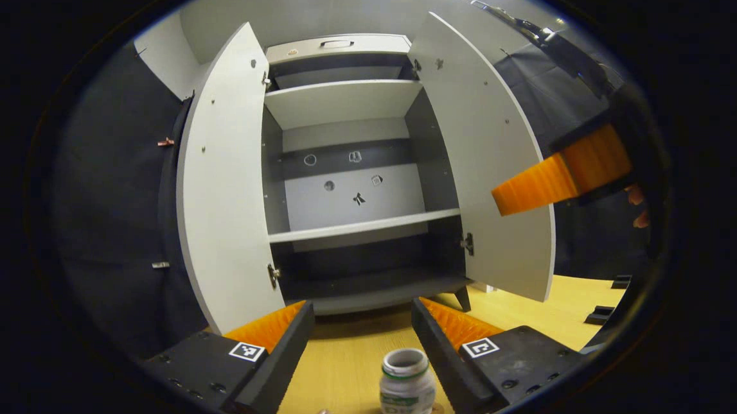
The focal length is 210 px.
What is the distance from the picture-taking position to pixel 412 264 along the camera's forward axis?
70.4 cm

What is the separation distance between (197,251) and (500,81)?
53.2cm

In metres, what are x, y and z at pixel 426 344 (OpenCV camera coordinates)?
(0.038, 0.097, 0.098)

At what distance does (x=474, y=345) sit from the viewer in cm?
6.6

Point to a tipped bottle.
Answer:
(407,386)

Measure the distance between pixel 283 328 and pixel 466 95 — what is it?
497mm

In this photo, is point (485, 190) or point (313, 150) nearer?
point (485, 190)

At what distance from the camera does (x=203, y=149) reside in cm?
20.7

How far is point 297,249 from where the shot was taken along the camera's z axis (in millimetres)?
685

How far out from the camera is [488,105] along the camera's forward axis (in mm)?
291

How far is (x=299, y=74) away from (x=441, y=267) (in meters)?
0.906

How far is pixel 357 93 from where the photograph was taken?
1.821 ft

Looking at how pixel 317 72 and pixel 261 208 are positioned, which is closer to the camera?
pixel 261 208

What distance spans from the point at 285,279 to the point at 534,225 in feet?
1.941

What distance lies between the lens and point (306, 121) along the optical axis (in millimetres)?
693

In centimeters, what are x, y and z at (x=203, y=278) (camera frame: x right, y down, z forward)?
(-19.8, 10.0, 17.5)

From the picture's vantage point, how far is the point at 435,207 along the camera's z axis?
2.140 feet

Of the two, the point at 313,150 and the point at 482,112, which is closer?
the point at 482,112
